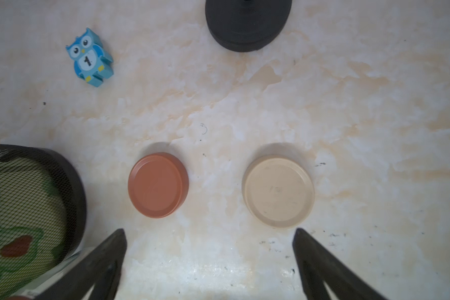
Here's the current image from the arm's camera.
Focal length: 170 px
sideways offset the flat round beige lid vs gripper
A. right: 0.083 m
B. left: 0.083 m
A. right: 0.083 m
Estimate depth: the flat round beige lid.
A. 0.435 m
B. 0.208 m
B. 0.208 m
